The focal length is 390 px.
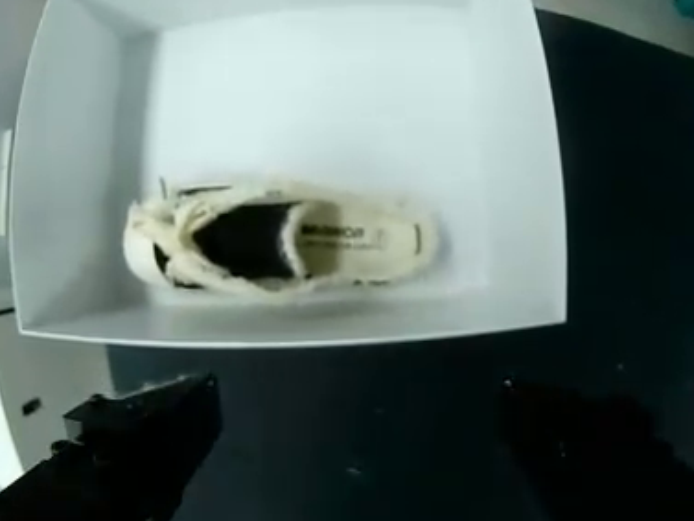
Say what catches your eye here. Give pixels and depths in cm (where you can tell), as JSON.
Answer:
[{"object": "white box", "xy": [308, 34], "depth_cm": 33.0}, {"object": "cream shoe", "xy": [282, 243]}]

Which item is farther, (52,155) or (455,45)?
(455,45)

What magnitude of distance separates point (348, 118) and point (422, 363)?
0.234 metres

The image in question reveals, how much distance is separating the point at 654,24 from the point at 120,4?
171.5 centimetres

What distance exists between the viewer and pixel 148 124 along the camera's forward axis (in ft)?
1.113

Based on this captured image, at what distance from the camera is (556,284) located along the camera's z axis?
20.8cm

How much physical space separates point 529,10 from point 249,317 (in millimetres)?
294

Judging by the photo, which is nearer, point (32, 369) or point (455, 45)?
point (455, 45)

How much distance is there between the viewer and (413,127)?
1.096 feet

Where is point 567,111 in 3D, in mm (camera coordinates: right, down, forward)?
(228, -153, 334)

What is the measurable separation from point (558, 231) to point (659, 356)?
0.316 m

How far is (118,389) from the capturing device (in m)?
0.357

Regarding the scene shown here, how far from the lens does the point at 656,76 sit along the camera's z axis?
32.8cm

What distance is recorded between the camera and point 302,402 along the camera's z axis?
35.2cm

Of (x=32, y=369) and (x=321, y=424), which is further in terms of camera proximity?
(x=32, y=369)

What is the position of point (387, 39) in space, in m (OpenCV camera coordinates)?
(0.038, -0.211, 0.329)

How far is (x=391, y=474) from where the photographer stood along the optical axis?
354 mm

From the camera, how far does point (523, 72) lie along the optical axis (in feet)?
0.725
